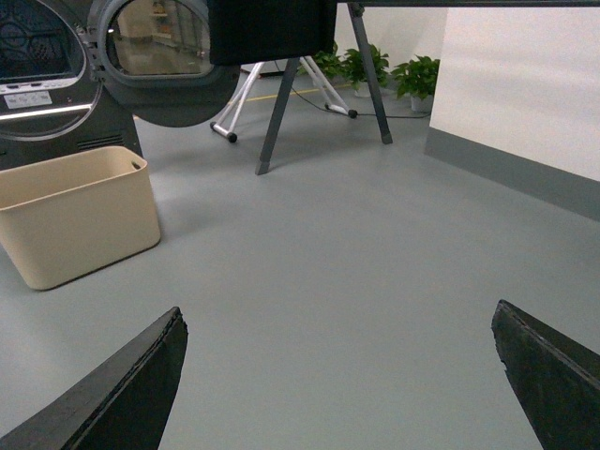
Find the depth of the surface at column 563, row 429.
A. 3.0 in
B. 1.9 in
A
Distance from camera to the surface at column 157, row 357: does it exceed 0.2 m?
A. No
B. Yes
A
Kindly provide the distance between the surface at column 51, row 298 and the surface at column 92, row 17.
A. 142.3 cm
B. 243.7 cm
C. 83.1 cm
C
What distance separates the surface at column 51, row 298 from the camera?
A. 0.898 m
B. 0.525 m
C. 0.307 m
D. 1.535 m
A
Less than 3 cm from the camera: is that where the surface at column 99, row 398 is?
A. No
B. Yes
A
